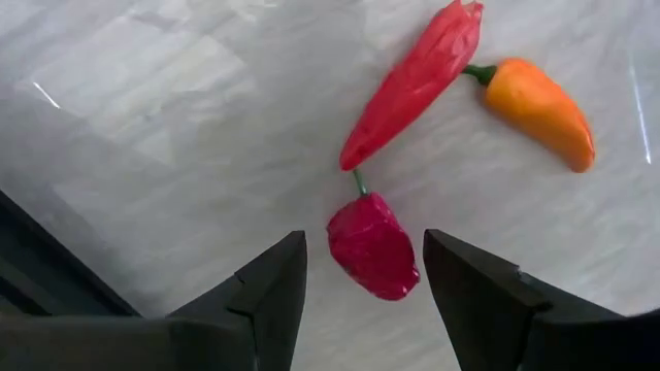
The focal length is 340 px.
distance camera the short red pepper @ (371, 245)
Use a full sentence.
Along the camera's viewing axis, the short red pepper @ (371, 245) is 4.0 inches out.
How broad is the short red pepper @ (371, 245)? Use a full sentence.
The physical width of the short red pepper @ (371, 245) comes out to 0.9 inches.
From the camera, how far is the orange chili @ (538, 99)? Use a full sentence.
Judging by eye, the orange chili @ (538, 99) is 3.7 inches from the camera.
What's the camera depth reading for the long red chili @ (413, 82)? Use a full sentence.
The long red chili @ (413, 82) is at a depth of 3.5 inches.
